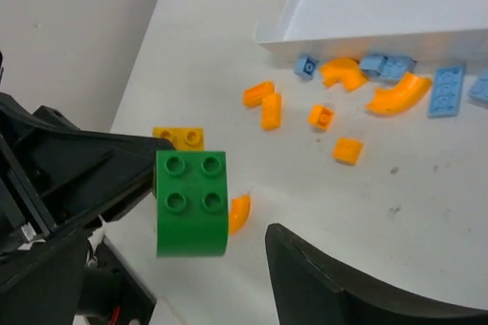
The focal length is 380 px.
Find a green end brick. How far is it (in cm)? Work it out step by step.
Location: (190, 177)
Edge pixels: (190, 151), (193, 255)
Size in the image = sqrt((193 - 190)^2 + (255 - 151)^2) = 104 px
Physical size ≈ 4.6 cm
Depth = focal length * physical size / size in the image = 380 * 4.6 / 104 = 16.8 cm
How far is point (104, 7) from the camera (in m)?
0.71
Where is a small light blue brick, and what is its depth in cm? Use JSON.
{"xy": [446, 96], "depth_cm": 23.0}
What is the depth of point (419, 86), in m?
0.24
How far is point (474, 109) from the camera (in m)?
0.22
